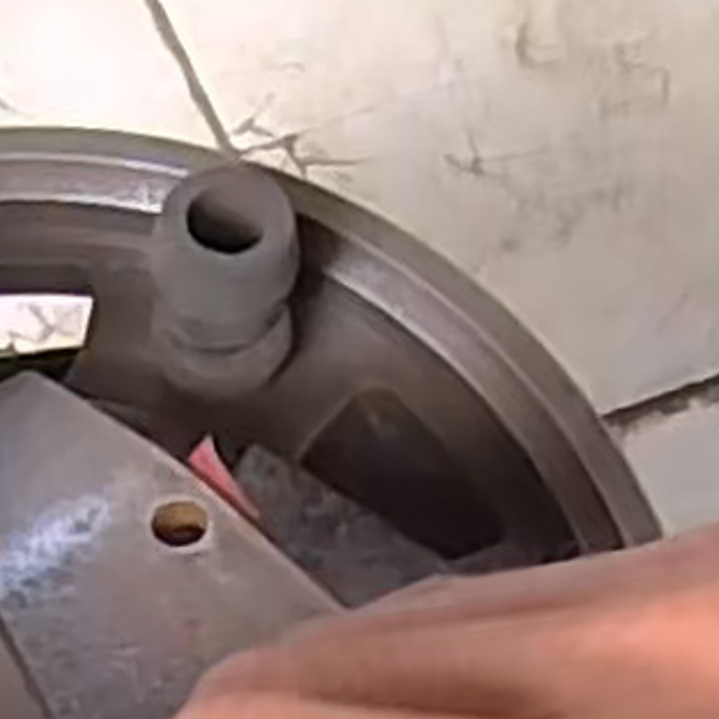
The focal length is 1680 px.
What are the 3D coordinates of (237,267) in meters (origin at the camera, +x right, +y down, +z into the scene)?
(-0.028, -0.021, 0.384)

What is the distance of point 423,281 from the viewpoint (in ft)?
1.385

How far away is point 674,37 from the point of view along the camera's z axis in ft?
3.095

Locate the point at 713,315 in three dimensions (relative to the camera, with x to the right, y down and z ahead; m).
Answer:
(0.175, -0.021, 0.852)

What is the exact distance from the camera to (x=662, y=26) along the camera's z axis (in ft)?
3.106

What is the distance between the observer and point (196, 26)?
916 millimetres

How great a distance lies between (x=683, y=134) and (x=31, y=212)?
542 millimetres

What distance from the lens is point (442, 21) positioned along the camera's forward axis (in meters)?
0.933

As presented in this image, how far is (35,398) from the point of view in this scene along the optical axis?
1.320 feet

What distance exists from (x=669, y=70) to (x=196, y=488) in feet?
2.071

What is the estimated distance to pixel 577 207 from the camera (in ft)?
2.891

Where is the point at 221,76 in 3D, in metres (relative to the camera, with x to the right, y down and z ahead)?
(-0.074, -0.151, 0.901)

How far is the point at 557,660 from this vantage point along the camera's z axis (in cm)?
15.7

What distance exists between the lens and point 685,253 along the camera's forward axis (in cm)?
87.1
